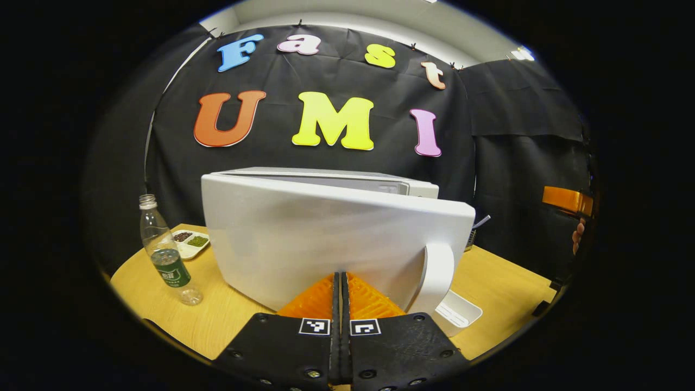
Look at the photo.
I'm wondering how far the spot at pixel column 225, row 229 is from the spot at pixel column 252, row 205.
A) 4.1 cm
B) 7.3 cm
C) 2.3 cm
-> B
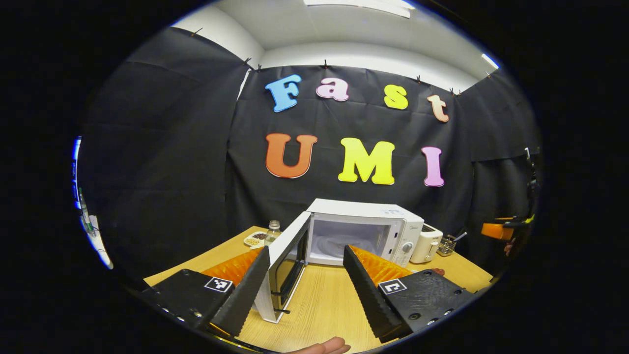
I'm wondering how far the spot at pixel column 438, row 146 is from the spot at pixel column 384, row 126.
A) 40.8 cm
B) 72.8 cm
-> A
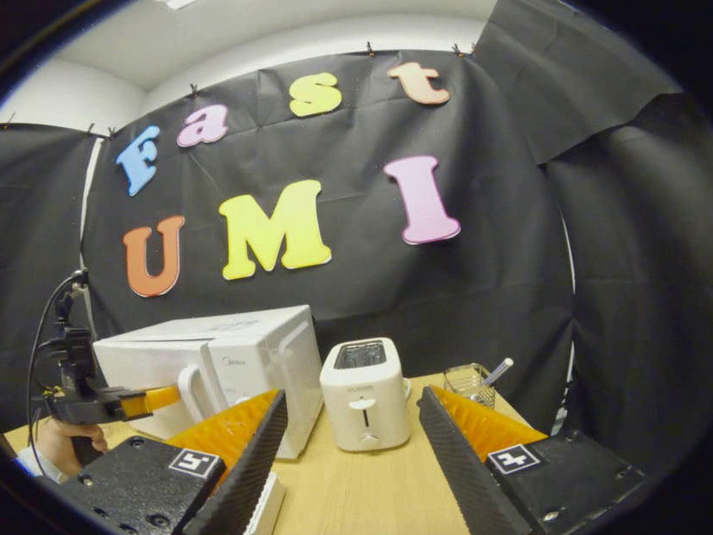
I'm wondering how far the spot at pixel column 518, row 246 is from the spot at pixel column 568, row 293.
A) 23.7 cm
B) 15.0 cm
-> A
